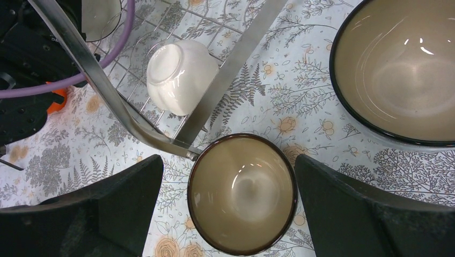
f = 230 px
Q: What is the depth value of the brown bowl located at (241, 193), in centimetres?
A: 26.4 cm
Q: Is the gripper pointing at the white bowl located at (180, 75) tightly enough, meaning within 3 cm? (yes/no)
A: No
Q: For the next grasp on the brown bowl located at (241, 193), shift left or shift right?
A: Right
Q: How much farther forward along the tool axis is the white bowl located at (180, 75) than the fingertips, in centimetres?
A: 13.3 cm
